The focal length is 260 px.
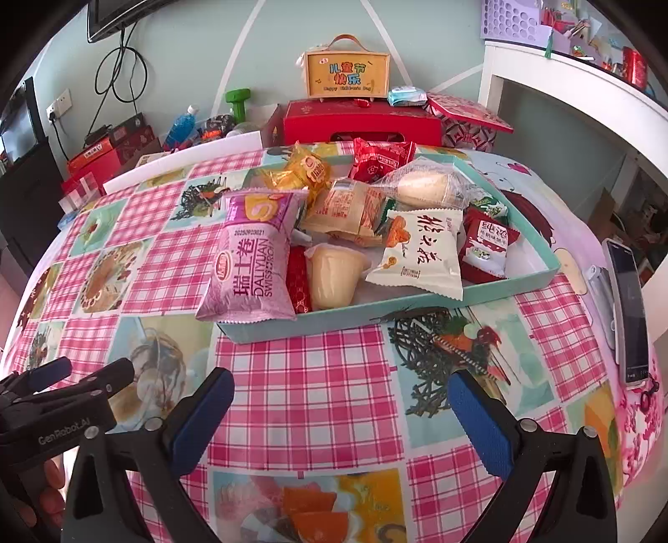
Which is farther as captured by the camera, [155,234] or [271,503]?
[155,234]

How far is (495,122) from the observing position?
1.392 feet

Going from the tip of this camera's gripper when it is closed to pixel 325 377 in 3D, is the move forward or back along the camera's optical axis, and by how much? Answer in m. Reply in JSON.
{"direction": "forward", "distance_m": 0.035}

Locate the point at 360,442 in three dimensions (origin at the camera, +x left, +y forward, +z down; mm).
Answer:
(-13, 137, 90)

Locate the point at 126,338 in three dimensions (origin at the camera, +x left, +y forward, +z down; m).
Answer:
(0.199, 0.178, 0.041)

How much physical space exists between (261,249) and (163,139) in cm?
82.0

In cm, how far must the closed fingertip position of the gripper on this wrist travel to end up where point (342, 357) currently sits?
4.4

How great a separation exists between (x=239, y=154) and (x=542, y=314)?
0.477m

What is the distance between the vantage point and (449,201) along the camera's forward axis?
0.660 ft

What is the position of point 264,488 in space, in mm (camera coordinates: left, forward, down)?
(45, 118, 117)

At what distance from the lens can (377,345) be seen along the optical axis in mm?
179

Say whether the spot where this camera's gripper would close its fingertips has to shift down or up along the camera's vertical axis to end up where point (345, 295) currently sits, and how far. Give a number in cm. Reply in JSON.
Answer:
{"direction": "up", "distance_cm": 3.6}

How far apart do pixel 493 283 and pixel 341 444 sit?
6.13 inches

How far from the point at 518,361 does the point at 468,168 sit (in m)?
0.269

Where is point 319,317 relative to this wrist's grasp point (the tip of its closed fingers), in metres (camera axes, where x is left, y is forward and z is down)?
(0.013, 0.034, -0.021)

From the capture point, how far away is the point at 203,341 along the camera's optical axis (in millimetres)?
180

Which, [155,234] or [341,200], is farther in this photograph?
[155,234]

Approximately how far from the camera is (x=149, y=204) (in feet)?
1.021

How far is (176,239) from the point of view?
0.260 meters

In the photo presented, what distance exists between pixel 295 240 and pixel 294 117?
1.249 ft

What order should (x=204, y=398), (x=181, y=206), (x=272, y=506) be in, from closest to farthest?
(x=204, y=398) < (x=272, y=506) < (x=181, y=206)

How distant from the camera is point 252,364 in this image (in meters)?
0.171

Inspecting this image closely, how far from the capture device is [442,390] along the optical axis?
0.152 metres

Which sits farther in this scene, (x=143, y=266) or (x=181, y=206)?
(x=181, y=206)

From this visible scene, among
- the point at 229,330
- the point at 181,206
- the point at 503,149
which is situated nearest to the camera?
the point at 229,330

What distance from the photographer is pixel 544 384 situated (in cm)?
13.9

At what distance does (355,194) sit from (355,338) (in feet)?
0.414
